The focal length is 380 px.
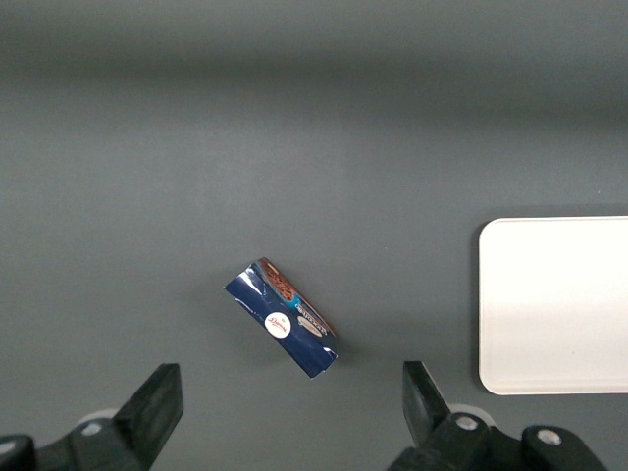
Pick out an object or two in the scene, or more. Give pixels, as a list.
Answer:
- cookie box [283,317]
- tray [554,305]

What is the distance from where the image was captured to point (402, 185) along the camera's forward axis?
52.4 cm

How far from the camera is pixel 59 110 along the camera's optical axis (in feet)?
1.699

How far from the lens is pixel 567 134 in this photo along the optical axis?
51.5 cm

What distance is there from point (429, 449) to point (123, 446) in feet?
0.242

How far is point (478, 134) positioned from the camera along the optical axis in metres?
0.516

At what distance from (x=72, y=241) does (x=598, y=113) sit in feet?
2.443

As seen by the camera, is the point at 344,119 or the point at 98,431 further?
the point at 344,119

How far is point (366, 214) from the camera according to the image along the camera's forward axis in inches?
20.78

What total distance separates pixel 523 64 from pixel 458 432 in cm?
55.2

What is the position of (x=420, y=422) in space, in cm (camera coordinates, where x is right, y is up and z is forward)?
(3.3, -5.8, 12.1)

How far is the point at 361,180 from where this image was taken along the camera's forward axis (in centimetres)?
52.3

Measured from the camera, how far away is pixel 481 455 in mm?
93

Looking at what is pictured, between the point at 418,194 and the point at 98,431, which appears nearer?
the point at 98,431

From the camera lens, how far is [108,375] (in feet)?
1.821

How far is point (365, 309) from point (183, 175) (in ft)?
1.040

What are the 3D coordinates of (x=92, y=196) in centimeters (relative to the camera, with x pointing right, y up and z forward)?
(-31.2, 6.1, 52.6)
